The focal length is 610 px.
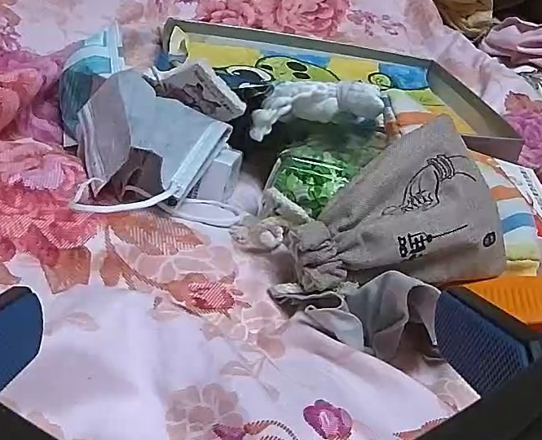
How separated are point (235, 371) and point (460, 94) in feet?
1.804

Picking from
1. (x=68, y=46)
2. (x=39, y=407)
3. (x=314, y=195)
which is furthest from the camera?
(x=68, y=46)

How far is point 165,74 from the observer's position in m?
0.423

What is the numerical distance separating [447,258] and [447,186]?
0.045 metres

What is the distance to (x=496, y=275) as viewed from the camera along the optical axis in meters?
0.386

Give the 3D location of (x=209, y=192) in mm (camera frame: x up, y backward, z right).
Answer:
(19, -419, -43)

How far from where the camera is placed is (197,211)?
390 millimetres

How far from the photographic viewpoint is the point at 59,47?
52.5cm

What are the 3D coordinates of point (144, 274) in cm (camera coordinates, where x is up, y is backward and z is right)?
(-3.1, -34.1, -7.1)

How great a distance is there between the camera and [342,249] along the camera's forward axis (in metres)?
0.348

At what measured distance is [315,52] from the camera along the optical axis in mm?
753

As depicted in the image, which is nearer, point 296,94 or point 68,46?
point 296,94

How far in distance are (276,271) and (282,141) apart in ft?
0.413

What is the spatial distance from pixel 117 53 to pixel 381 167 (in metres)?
0.213

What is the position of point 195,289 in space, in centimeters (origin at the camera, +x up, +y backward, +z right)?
(-4.0, -34.6, -4.3)

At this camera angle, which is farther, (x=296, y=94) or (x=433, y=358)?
(x=296, y=94)

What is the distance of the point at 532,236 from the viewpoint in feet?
1.351

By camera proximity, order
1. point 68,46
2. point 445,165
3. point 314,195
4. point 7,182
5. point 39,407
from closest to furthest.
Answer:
1. point 39,407
2. point 7,182
3. point 445,165
4. point 314,195
5. point 68,46

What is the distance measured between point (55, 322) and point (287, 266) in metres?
0.165

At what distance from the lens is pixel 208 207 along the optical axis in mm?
403

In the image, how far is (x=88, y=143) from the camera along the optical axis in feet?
1.264

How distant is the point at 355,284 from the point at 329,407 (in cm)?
10.5

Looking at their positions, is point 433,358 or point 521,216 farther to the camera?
point 521,216
